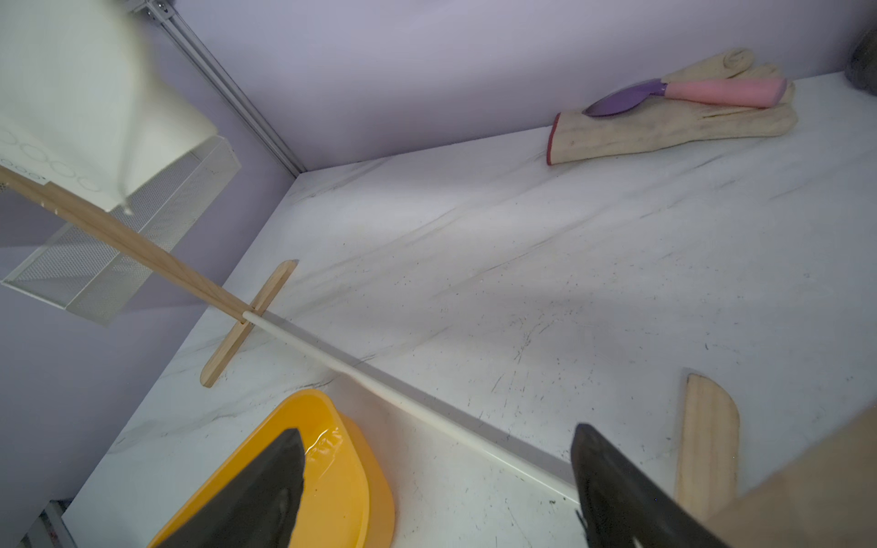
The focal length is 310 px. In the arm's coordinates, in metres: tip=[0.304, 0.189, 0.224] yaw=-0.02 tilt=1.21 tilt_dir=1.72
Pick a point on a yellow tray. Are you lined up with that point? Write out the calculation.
Yellow tray: pixel (345, 510)
Where the gripper would land if lowered vertically: (544, 510)
Offset right in the picture ≈ -0.184 m
Offset up in the picture ≈ 0.003 m
Picture right, in the arm's axes = (cos(yaw), sin(yaw)) = (cos(-0.02), sin(-0.02)) = (1.000, -0.020)
Picture up, in the arm's axes = (-sin(yaw), cos(yaw)) = (0.020, 1.000)
Move = offset right × picture right + offset up × picture up = -0.184 × (1.000, -0.020) + 0.003 × (0.020, 1.000) = (-0.184, 0.007) m
Target = tip + move = (0.304, 0.189) + (-0.184, 0.007) = (0.120, 0.196) m
Length of the move = √((-0.184)² + 0.007²) = 0.184 m
Lined up (within 0.02 m)? 0.184 ≥ 0.02, so no
